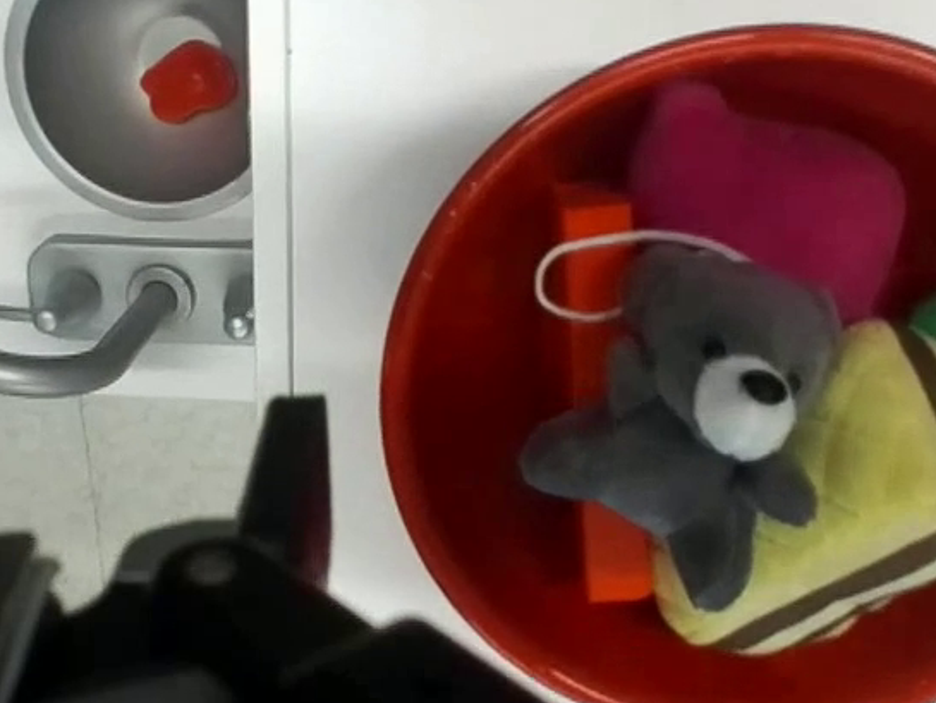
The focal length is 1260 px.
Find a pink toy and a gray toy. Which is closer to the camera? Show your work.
Pink toy: pixel (753, 183), depth ≈ 26.1 cm
Gray toy: pixel (722, 363), depth ≈ 23.3 cm
Comparison: 23.3 < 26.1
Closer to the camera: gray toy
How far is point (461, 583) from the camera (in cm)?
27.3
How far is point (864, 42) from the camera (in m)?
0.239
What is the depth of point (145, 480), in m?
1.216
